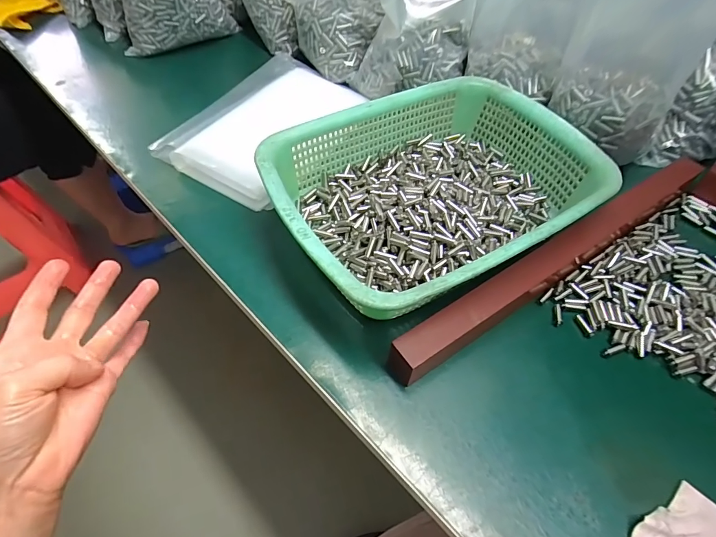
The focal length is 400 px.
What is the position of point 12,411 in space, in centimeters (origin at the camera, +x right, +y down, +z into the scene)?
(-18.0, 7.5, 20.6)

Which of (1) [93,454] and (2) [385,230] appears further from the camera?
(1) [93,454]

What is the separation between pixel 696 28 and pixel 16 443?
621 millimetres

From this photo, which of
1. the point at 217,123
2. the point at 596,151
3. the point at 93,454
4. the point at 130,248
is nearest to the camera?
the point at 596,151

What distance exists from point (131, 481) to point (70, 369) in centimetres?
92.9

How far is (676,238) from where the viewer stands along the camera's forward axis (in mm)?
398

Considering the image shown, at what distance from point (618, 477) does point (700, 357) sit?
4.93 inches

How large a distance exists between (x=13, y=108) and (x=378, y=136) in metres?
0.940

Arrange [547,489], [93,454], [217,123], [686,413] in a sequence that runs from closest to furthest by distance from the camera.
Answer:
[547,489]
[686,413]
[217,123]
[93,454]

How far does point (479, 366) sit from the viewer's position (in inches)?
12.97

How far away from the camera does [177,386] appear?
1.051 meters

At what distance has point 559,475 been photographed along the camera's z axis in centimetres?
27.1

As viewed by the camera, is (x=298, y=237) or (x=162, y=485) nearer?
(x=298, y=237)

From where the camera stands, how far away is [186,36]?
1.959 feet

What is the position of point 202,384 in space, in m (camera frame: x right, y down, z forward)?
(-0.420, 0.312, 1.066)

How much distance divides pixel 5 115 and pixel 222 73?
0.596 metres

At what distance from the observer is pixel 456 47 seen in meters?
0.481

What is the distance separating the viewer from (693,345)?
1.042 feet

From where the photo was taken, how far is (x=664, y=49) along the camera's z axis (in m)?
0.403

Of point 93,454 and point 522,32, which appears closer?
point 522,32

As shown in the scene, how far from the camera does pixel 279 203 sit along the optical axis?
313mm

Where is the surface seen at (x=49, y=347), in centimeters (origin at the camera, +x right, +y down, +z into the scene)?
(-19.8, 5.1, 25.4)

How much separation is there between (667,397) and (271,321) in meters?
0.323
